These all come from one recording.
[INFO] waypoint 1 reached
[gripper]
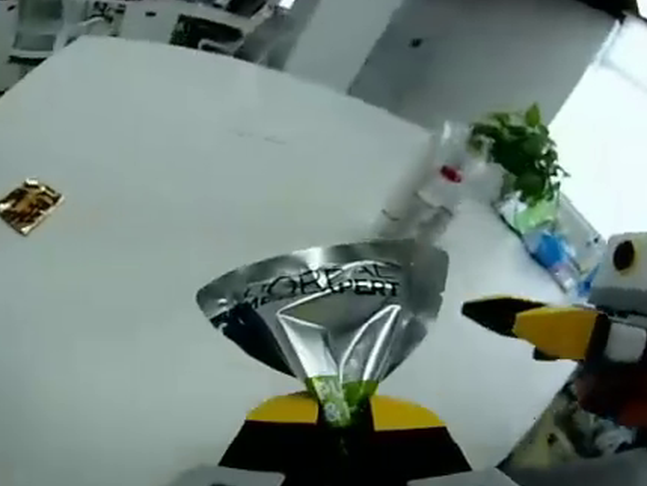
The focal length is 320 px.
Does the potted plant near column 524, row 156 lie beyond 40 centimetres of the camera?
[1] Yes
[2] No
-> 1
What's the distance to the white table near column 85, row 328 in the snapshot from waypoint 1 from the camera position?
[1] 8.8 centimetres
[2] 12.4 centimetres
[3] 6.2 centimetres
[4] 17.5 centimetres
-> 4
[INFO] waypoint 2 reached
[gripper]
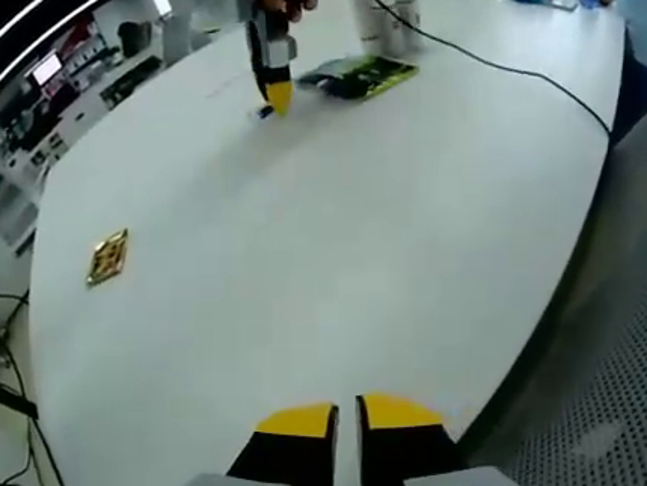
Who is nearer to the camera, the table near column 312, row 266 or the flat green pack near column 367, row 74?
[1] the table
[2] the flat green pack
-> 1
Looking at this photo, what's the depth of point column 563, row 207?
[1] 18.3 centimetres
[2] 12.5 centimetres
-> 1
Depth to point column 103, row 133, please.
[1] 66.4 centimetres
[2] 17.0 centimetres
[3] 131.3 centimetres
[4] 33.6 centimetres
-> 1
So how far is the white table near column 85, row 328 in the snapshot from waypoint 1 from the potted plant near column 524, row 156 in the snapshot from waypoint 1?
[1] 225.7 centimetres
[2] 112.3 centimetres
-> 2
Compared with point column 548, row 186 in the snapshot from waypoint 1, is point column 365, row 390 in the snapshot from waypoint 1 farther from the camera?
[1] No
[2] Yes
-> 1
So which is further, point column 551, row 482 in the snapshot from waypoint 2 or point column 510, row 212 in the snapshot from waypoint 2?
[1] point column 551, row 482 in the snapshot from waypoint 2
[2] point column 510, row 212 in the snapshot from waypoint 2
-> 2
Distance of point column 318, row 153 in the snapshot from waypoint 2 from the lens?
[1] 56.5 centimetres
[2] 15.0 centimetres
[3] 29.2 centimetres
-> 3
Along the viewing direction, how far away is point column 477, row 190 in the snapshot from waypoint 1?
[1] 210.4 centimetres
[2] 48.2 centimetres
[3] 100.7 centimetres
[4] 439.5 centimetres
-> 3
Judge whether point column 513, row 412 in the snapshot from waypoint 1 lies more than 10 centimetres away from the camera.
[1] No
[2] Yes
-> 2
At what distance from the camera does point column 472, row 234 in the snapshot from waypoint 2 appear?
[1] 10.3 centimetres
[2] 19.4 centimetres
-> 2
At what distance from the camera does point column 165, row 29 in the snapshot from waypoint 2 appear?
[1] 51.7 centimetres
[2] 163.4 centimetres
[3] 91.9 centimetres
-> 2
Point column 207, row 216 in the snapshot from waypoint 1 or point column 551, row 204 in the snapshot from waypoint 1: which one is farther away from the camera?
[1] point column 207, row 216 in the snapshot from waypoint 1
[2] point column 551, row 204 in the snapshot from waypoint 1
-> 2
